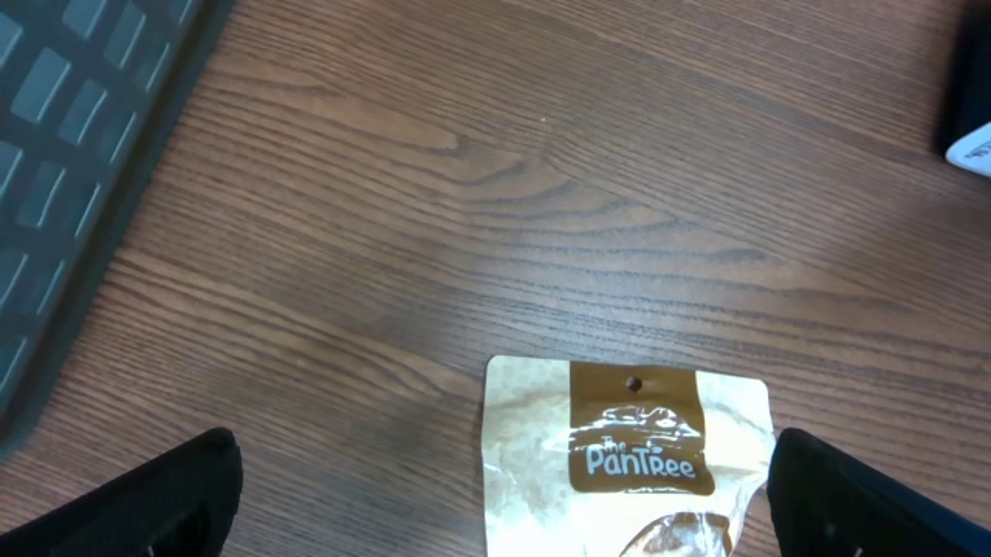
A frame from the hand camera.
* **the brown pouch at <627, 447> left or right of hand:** Right
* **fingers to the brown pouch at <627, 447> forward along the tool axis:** 11.4 centimetres
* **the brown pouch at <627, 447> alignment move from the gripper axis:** Right: 6.5 centimetres; down: 11.0 centimetres
